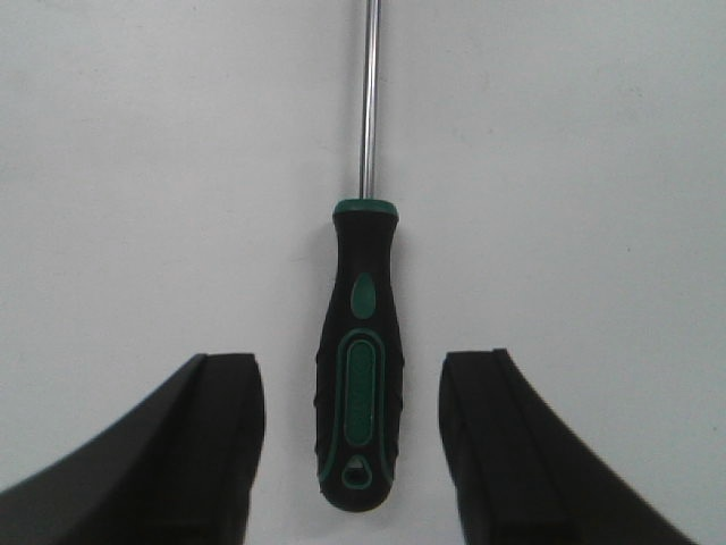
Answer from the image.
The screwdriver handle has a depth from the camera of 7.6 inches.
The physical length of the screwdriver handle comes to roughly 4.3 inches.
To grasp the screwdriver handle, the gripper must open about 1.2 inches.
